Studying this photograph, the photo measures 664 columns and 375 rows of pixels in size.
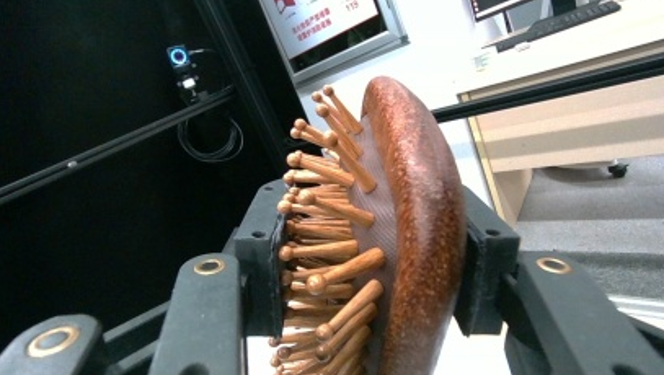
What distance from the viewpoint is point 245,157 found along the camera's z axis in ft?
5.167

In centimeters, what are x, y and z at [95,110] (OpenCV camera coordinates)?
(-79.1, -25.9, 116.7)

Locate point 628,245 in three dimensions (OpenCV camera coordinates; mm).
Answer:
(1030, 201, 1227)

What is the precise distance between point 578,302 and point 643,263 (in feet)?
4.814

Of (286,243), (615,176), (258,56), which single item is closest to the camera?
(286,243)

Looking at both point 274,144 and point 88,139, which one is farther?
point 274,144

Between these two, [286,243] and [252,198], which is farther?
[252,198]

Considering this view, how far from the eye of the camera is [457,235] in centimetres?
7.1

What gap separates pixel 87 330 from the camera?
6.1 centimetres

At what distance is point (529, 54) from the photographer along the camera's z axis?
3.692ft

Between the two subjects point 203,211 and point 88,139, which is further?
point 203,211

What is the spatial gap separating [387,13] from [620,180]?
1240 mm

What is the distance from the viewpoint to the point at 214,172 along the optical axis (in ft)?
4.875

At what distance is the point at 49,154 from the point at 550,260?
135.0 cm

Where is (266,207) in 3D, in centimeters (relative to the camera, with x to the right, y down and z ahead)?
(-1.7, 0.5, 9.5)

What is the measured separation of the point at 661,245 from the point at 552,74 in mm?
707

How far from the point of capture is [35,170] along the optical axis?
103.6 cm

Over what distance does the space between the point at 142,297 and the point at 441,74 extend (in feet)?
4.395

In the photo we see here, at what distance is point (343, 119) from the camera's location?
10.5 centimetres

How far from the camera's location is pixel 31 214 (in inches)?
40.32

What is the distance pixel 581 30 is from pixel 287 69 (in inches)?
40.47

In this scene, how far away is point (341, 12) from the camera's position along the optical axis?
53.24 inches

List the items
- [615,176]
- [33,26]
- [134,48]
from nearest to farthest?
[33,26], [134,48], [615,176]
